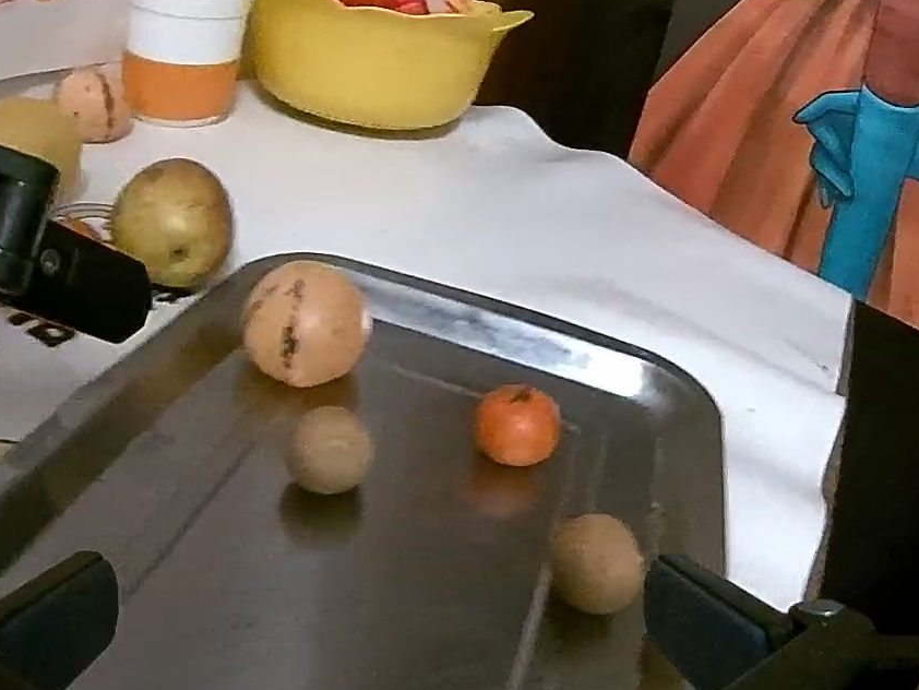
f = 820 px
What would you say the width of the tan speckled fruit at column 331, row 450 is?
around 0.024 m
How about the tan round fruit at column 307, row 317, does it exceed 0.07 m across? True or false?
false
Length of the straight line joining the metal tray at column 380, row 632 and the tan round fruit at column 307, row 317?
around 0.113 m
How far away does the tan round fruit at column 307, row 317 sit from the point where this was shot?
around 0.276 m
Which one is closer to the lens, the metal tray or the tan speckled fruit at column 331, row 450, in this image?
the metal tray
